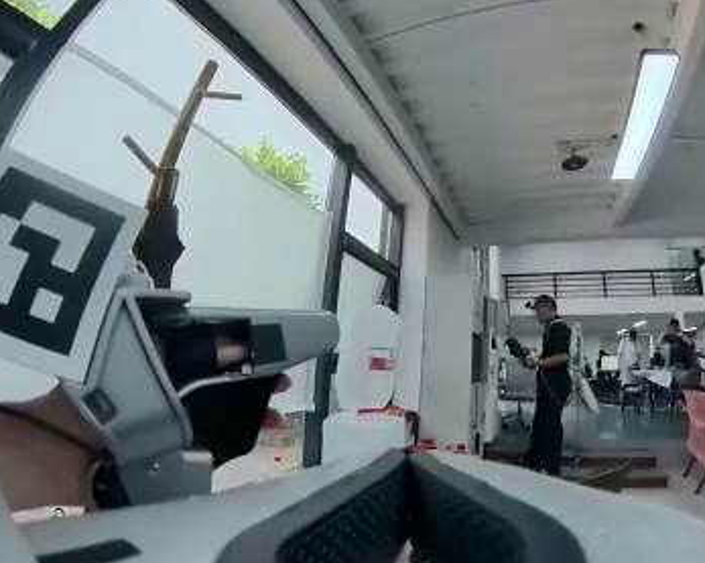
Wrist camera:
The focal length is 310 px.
<question>the depth at the spot at column 181, row 57 in meters?</question>
<answer>~1.15 metres</answer>
<question>the depth at the spot at column 328, row 374 in meters?</question>
<answer>~1.75 metres</answer>
<question>the depth at the spot at column 389, row 328 in meters?</question>
<answer>~1.30 metres</answer>
<question>the depth at the spot at column 236, row 267 in meters?</question>
<answer>~1.42 metres</answer>
